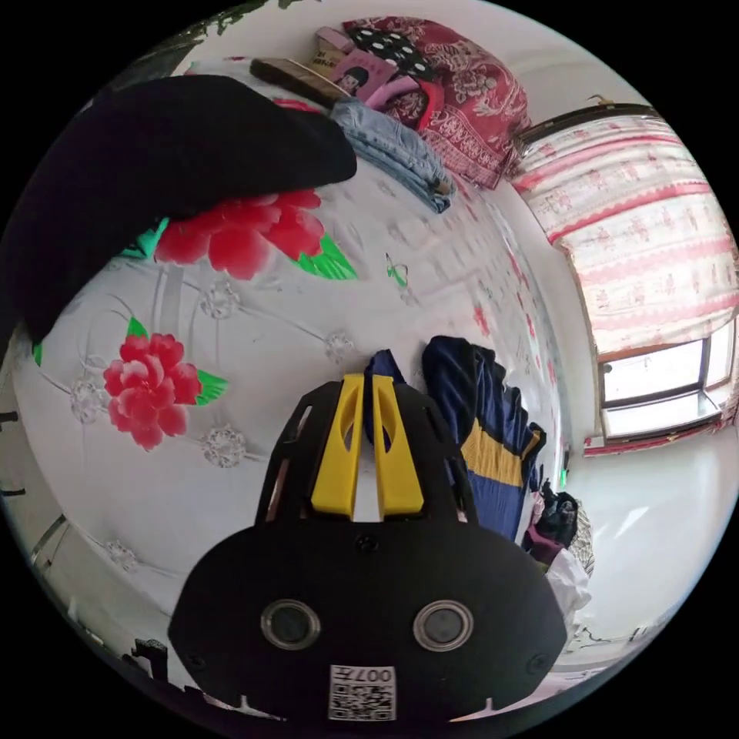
**Estimate how far pixel <552, 366> lies from pixel <381, 558> in the physical scene.**
Roughly 2.031 m

**If I'm looking through this camera, how far away is pixel <473, 427>?**
Roughly 0.394 m

**Estimate, in the real 3D scene, the distance from pixel <407, 338> to pixel <400, 255>.**
Roughly 0.153 m

**In three-dimensional space, how far apart are pixel <473, 427> and pixel <408, 245>?**
Roughly 0.368 m

**Estimate the distance from the camera to pixel <400, 255>.**
Roughly 0.333 m

**How far back from the lens is pixel <408, 245>?**
Roughly 0.354 m

**How far off is pixel <433, 369> from whoever took this picture?**
Roughly 0.319 m

